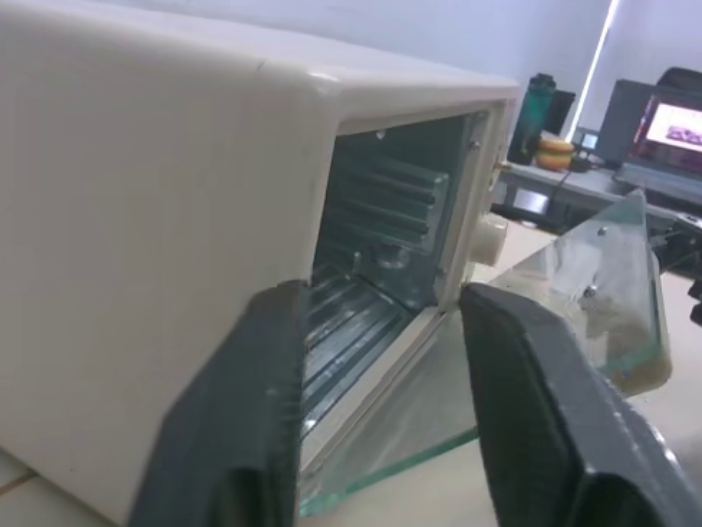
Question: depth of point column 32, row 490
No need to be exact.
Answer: 22 centimeters.

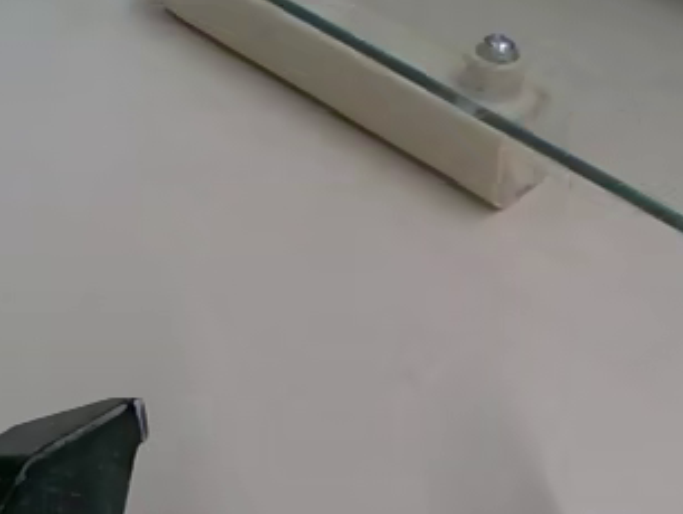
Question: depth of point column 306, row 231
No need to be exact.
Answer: 20 centimeters.

